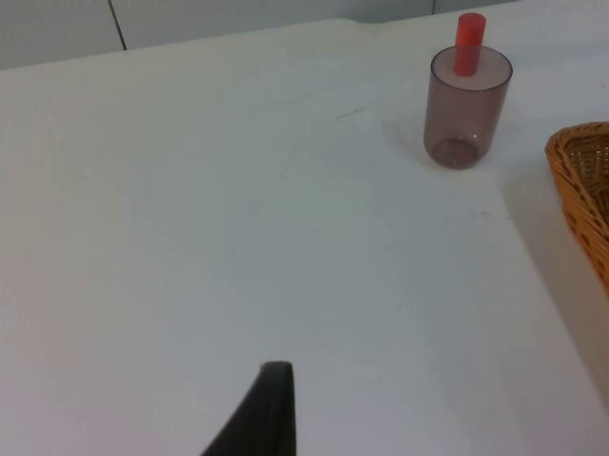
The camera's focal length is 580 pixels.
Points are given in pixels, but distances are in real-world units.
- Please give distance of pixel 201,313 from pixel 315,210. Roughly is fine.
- 15 centimetres
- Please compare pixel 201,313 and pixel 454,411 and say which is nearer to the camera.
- pixel 454,411
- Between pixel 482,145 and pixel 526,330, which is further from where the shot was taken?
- pixel 482,145
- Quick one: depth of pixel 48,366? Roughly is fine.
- 45 centimetres
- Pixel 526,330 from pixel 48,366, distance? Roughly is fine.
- 37 centimetres
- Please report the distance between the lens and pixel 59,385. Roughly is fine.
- 44 centimetres
